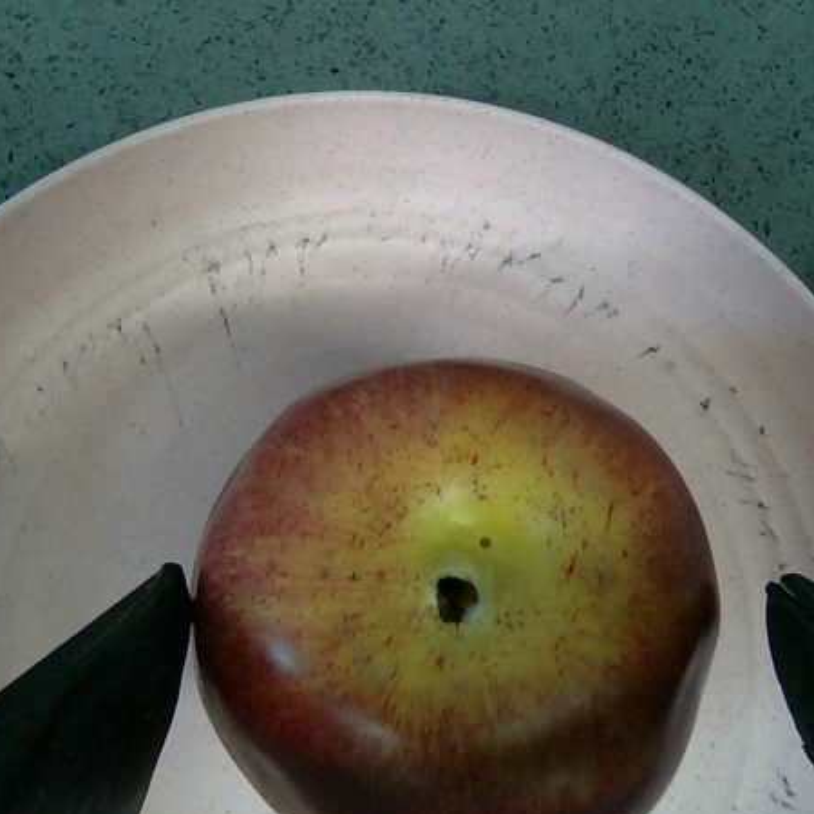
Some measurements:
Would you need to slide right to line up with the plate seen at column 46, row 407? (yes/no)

No

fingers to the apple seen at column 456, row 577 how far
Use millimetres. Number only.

17

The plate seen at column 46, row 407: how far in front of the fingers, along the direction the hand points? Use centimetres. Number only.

5.7

